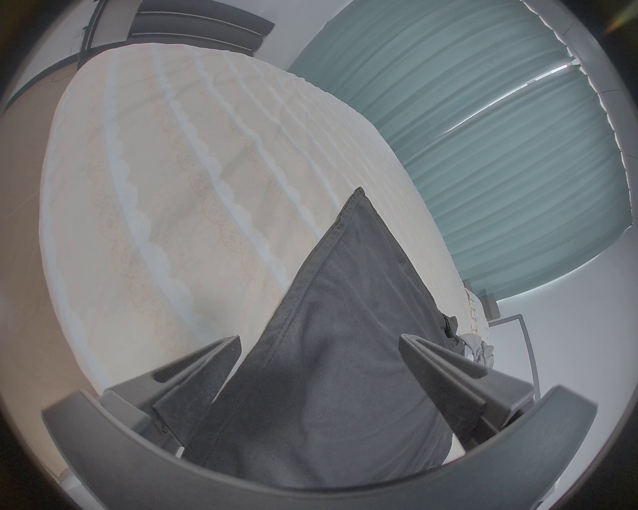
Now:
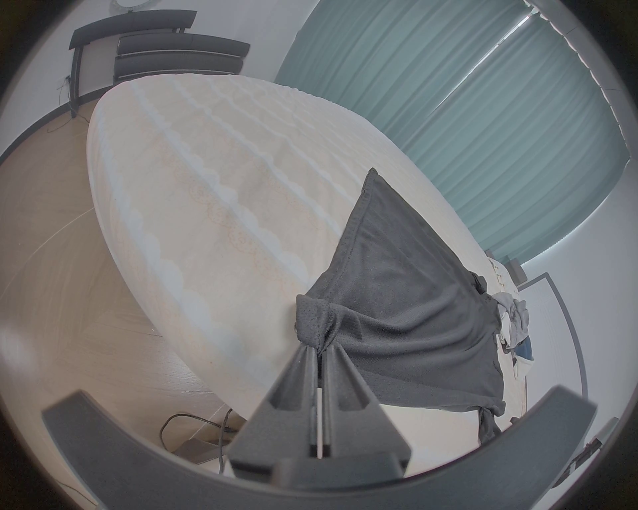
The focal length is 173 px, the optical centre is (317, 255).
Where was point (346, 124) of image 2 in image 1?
[347, 128]
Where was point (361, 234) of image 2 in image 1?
[317, 285]
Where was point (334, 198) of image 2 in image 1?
[293, 229]
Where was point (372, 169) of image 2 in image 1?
[359, 189]
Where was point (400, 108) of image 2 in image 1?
[411, 122]
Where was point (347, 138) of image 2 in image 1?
[342, 145]
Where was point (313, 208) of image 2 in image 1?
[255, 246]
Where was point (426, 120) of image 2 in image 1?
[435, 139]
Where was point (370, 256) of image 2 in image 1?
[319, 313]
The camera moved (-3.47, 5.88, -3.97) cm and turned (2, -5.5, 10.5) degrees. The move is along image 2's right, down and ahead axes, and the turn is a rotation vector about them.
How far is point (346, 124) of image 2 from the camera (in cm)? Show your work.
Match in image 1: (347, 128)
Lens distortion: too large to triangulate
Estimated depth ≈ 53.5 cm
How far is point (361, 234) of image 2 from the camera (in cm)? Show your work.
Match in image 1: (317, 285)
Lens distortion: small
Without the rotation = (317, 285) rotated by (-2, 5.5, -10.5) degrees = (340, 289)
Disparity in y = 289 − 234 = 55 px
Pixels from centre = 289 − 255 = 34 px
Depth = (focal length × move down − pixels from centre × move ahead) / disparity = (173 × 5.88 − 34 × (-3.97)) / 55 = (1017.24 − (-134.98)) / 55 = 1152.22 / 55 = 20.9 cm
